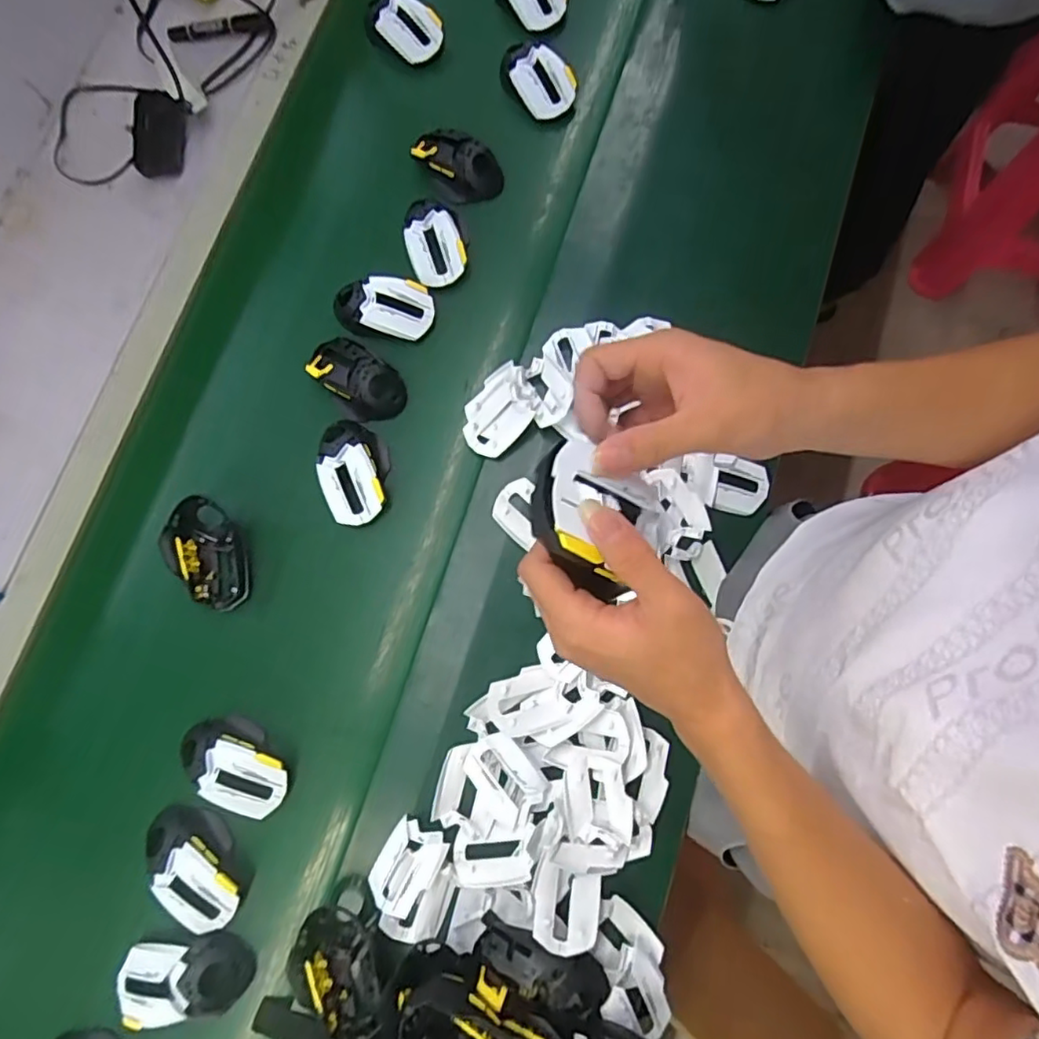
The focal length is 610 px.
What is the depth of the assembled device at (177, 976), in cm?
56.8
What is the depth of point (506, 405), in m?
0.666
